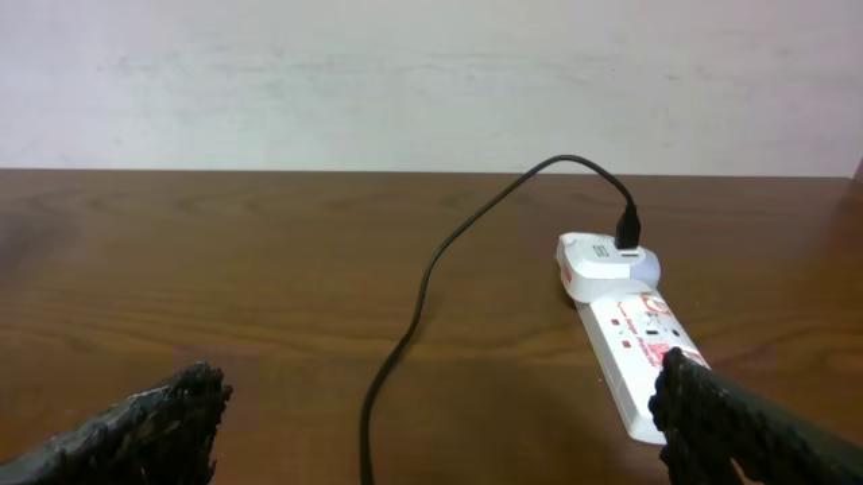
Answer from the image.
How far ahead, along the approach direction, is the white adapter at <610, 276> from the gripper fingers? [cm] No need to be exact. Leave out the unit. 20
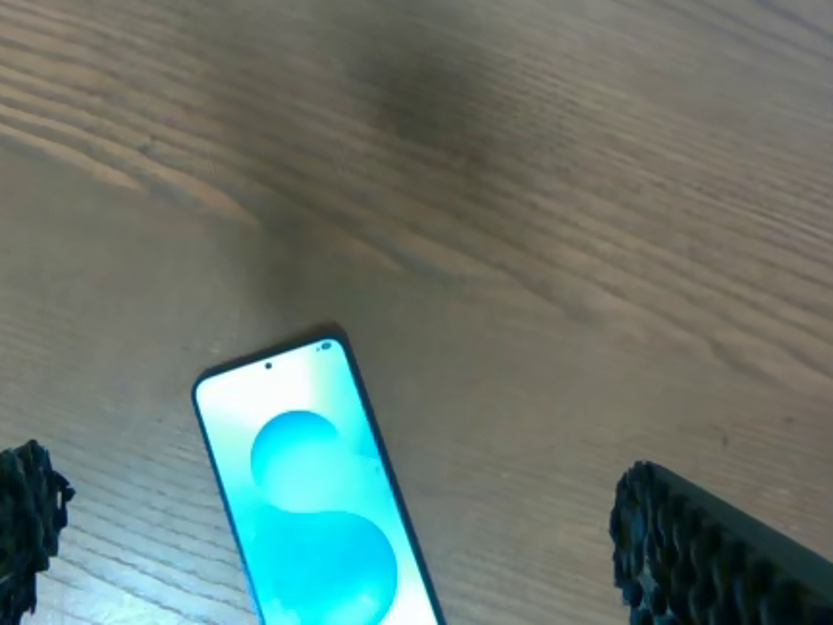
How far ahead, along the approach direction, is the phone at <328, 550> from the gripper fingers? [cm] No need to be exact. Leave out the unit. 13
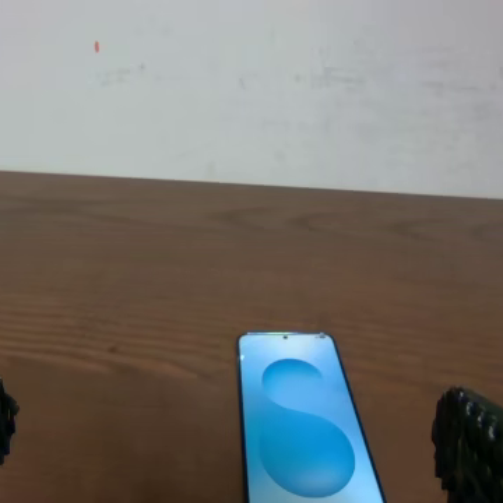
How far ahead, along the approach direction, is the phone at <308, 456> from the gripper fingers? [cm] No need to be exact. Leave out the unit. 11
